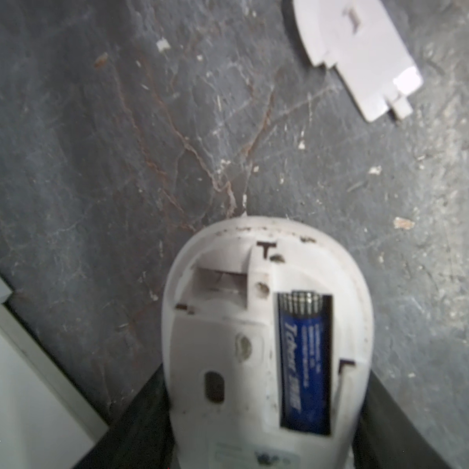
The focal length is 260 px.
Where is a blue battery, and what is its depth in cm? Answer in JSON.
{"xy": [305, 308], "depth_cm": 6.9}
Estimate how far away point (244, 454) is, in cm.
7.5
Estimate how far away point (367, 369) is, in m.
0.072
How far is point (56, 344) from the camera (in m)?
0.114
